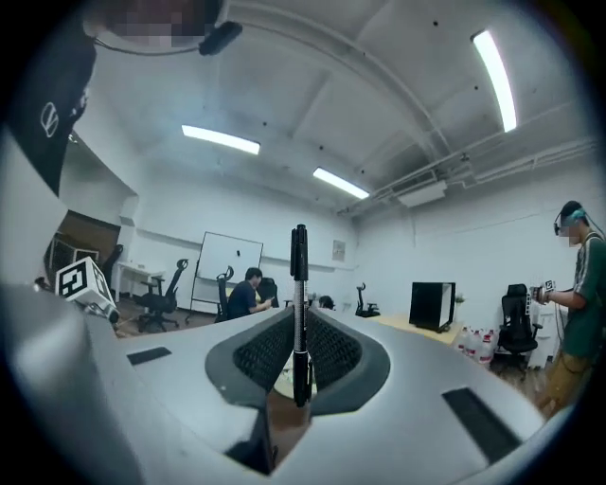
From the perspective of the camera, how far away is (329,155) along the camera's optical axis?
8.647ft

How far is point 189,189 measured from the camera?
8.861 ft

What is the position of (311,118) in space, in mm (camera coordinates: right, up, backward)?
(178, 1964, -1914)

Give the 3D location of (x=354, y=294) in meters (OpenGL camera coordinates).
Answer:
(1.578, -1.607, -3.924)

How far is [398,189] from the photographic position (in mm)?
2495

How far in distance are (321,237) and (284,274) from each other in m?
1.405

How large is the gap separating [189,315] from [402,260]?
471.3cm

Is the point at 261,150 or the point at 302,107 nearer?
the point at 302,107

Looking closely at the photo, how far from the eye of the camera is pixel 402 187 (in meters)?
2.400

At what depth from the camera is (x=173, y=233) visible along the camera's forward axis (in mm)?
2487

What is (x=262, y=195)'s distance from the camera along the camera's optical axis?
3384mm

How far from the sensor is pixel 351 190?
262.7 cm

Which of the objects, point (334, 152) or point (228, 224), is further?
point (228, 224)

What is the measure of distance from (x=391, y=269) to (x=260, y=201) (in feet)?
11.778

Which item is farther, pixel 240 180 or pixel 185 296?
pixel 240 180

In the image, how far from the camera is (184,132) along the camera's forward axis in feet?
4.882

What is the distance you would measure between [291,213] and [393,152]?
266.0 centimetres
